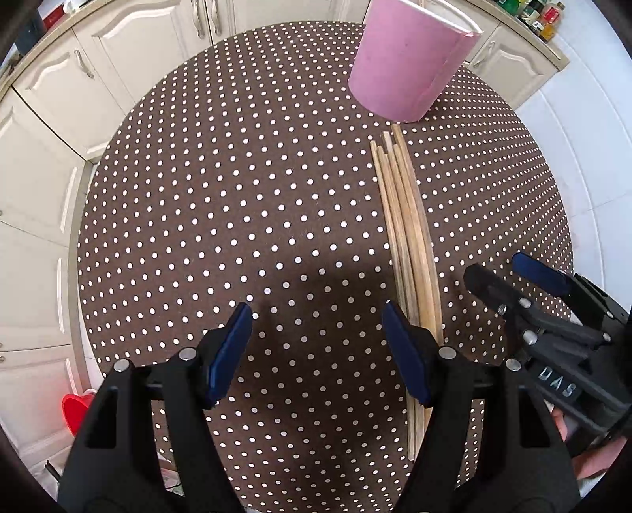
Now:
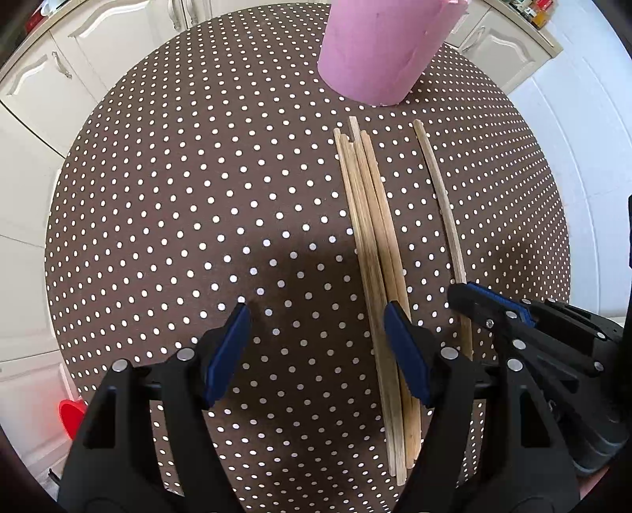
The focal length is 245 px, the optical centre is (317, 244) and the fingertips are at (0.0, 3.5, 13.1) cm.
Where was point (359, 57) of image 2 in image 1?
[388, 79]
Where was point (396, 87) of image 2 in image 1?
[418, 106]
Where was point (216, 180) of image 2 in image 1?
[248, 185]
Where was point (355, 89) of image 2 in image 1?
[383, 106]
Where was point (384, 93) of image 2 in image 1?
[408, 111]
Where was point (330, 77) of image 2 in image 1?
[360, 95]
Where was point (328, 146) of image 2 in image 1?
[360, 156]
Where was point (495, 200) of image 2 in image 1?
[503, 207]
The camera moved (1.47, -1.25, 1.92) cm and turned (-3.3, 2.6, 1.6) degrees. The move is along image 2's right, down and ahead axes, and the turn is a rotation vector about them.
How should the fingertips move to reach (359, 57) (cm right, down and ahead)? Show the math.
Same point in image 1: (388, 79)
Lens distortion: too large to triangulate
Depth by eye ≈ 11.6 cm
Right of the camera ≈ 2.6 cm
Down from the camera ≈ -11.6 cm
From the fingertips = (right, down, depth) − fingertips = (2.6, -11.6, 11.6) − (0.0, 3.5, 13.1) = (2.6, -15.1, -1.5) cm
If I closed now, would that point be between the fingertips? no
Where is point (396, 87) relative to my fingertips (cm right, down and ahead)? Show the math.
Same point in image 1: (418, 106)
Lens distortion: too large to triangulate
Depth by eye ≈ 13.6 cm
Right of the camera ≈ 5.4 cm
Down from the camera ≈ -10.8 cm
From the fingertips = (right, down, depth) − fingertips = (5.4, -10.8, 13.6) − (0.0, 3.5, 13.1) = (5.4, -14.3, 0.5) cm
If I closed now, would that point be between the fingertips? no
